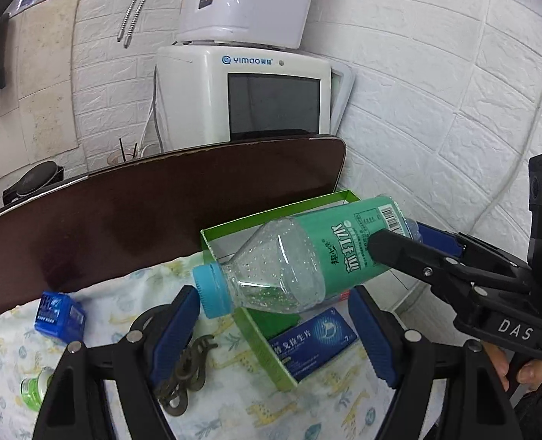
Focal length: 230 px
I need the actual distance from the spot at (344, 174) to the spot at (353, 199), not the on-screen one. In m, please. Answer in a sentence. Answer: The spot at (344, 174) and the spot at (353, 199) are 0.049 meters apart.
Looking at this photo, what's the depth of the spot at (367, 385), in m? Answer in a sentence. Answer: The photo places the spot at (367, 385) at a depth of 0.213 meters.
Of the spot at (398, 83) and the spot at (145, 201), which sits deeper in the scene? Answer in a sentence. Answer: Of the spot at (398, 83) and the spot at (145, 201), the one farther from the camera is the spot at (398, 83).
